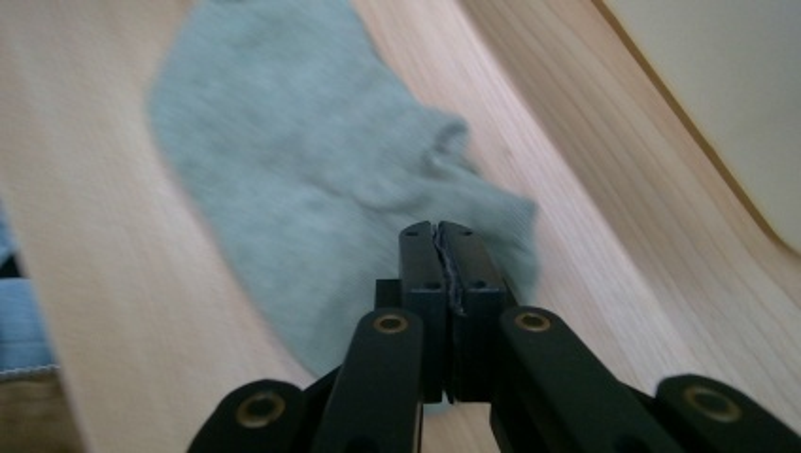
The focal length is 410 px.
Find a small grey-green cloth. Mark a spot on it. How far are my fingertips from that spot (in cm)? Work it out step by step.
Where the fingertips would meet: at (432, 250), depth ≈ 11.2 cm
Small grey-green cloth: at (316, 159), depth ≈ 13.1 cm
Ahead = object depth - fingertip depth = 13.1 - 11.2 = 1.9 cm
Right of the fingertips ≈ -3.5 cm
Down from the fingertips ≈ -2.8 cm
Distance = √(ahead² + right² + down²) = √(1.9² + (-3.5)² + (-2.8)²) = 4.9 cm
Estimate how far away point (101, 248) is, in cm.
13.6
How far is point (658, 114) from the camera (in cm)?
14.2
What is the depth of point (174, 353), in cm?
12.9
